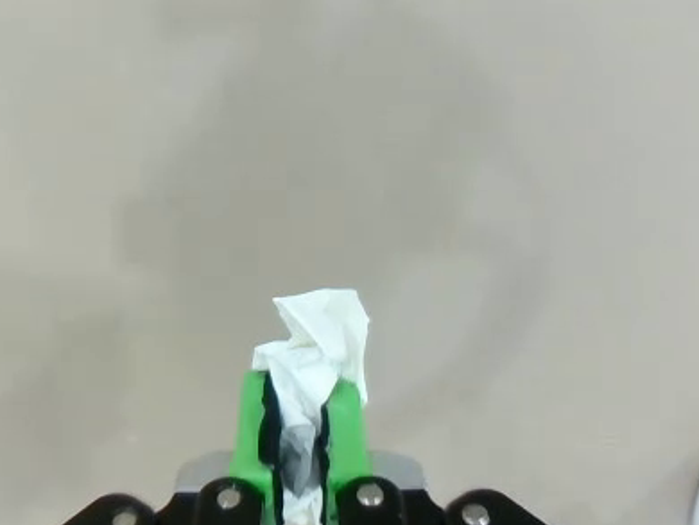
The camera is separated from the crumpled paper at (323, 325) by 5.5 inches.
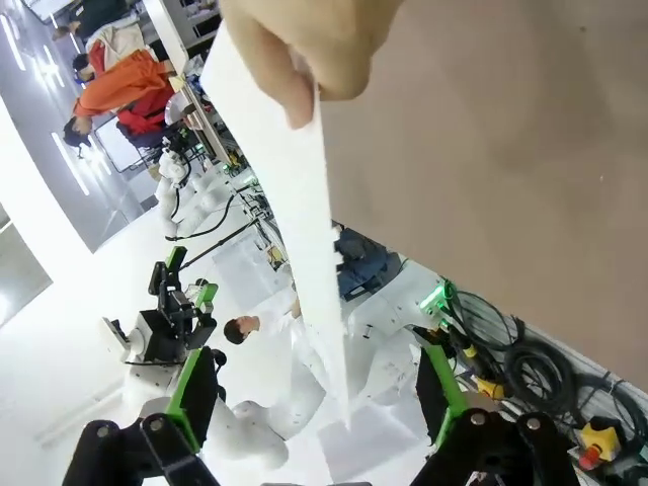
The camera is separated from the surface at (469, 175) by 14.6 inches.
